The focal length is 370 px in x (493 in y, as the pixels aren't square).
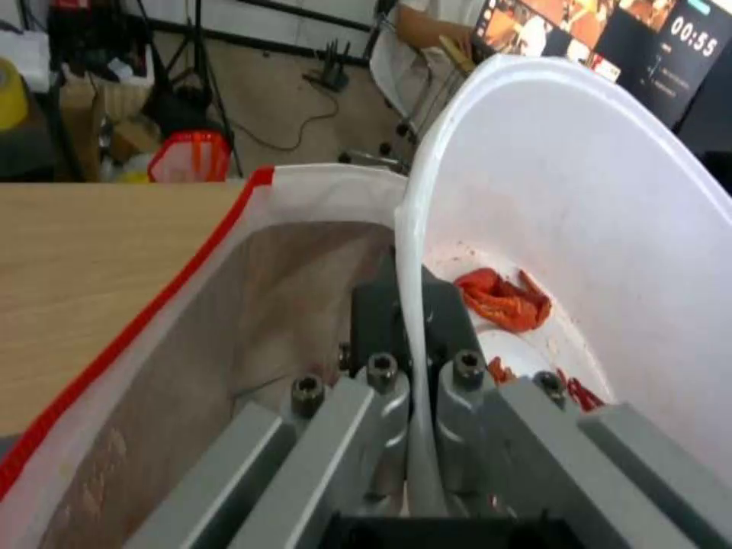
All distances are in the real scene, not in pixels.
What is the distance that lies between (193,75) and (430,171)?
2331 millimetres

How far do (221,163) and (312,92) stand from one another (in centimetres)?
136.1

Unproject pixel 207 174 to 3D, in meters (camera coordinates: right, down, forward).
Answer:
(-0.613, -0.290, 1.451)

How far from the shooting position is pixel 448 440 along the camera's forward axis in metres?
0.099

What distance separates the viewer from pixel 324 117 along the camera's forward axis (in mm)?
2509

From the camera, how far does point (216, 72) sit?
91.81 inches

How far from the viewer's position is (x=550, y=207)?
21.7 cm

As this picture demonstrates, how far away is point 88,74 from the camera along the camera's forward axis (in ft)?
5.424

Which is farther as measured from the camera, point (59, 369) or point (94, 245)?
point (94, 245)

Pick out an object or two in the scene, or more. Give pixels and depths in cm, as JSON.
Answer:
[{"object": "table", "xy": [91, 259], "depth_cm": 44.3}]

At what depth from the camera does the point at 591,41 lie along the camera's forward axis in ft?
3.530

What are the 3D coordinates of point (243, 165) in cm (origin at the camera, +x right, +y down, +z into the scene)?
(-63.3, -42.4, 194.4)

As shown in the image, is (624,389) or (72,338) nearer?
(624,389)

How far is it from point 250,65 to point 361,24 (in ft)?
3.267

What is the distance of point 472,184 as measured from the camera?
20.5cm

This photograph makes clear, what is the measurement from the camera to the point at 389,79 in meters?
1.862

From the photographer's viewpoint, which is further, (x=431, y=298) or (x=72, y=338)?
(x=72, y=338)

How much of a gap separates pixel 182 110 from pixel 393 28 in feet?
3.518
